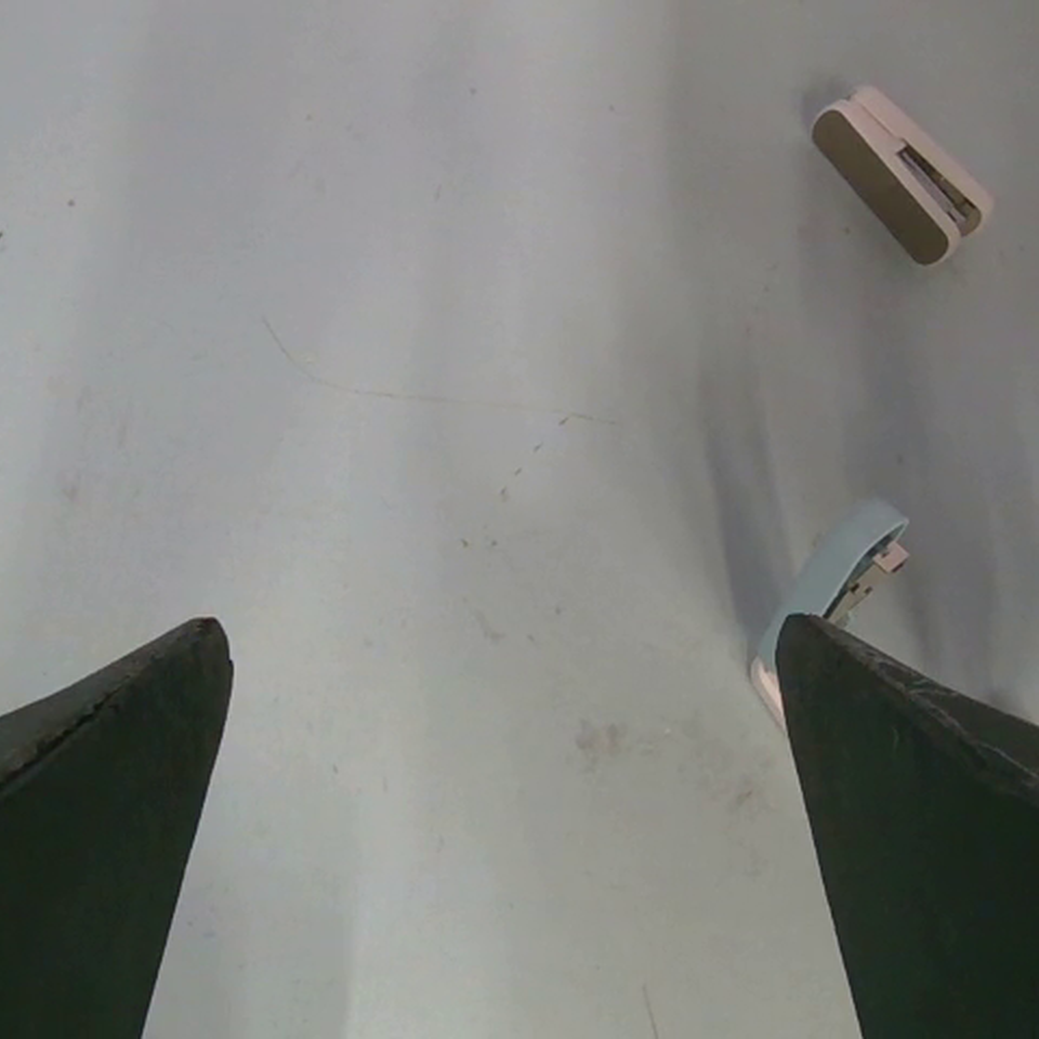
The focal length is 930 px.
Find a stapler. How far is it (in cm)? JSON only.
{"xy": [927, 200], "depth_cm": 49.2}
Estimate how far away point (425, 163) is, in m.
0.443
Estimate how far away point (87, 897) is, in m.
0.098
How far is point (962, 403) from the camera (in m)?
0.491
